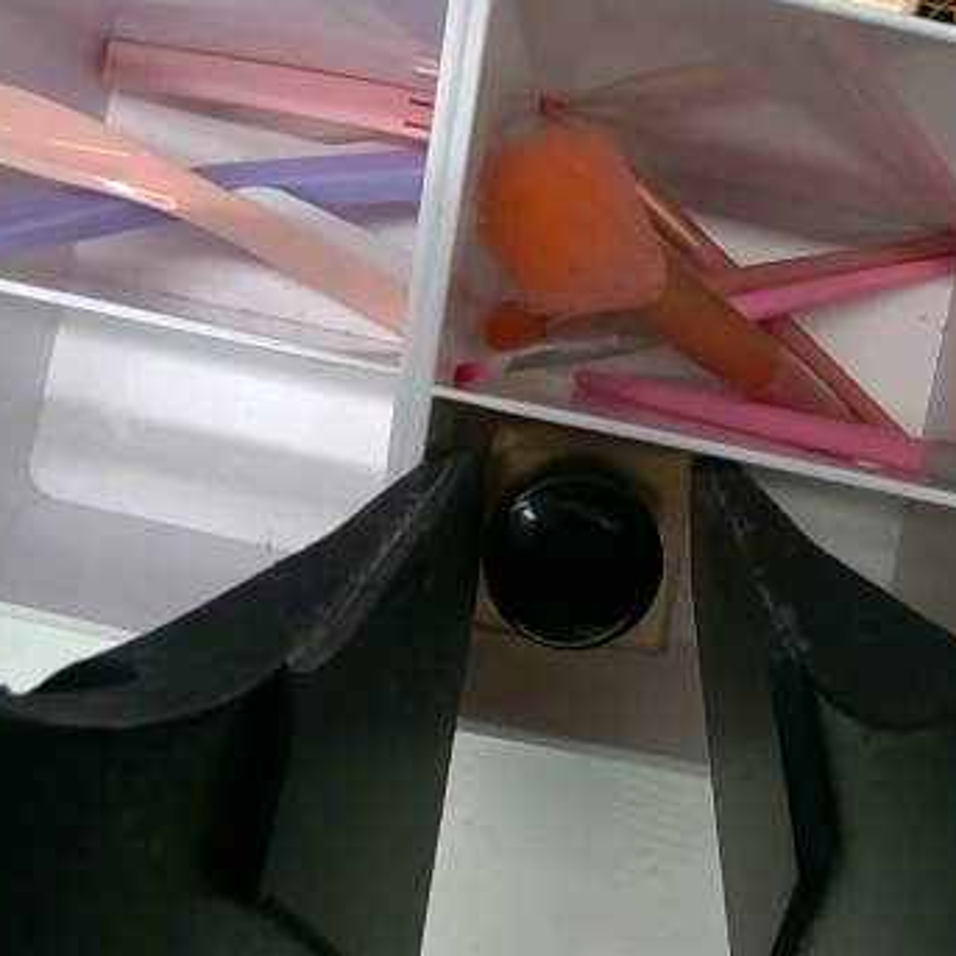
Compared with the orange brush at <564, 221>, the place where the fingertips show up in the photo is lower.
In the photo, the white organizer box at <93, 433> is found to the left of the gripper.
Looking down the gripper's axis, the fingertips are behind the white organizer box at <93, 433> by 5cm.
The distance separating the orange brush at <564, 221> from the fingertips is 4cm.
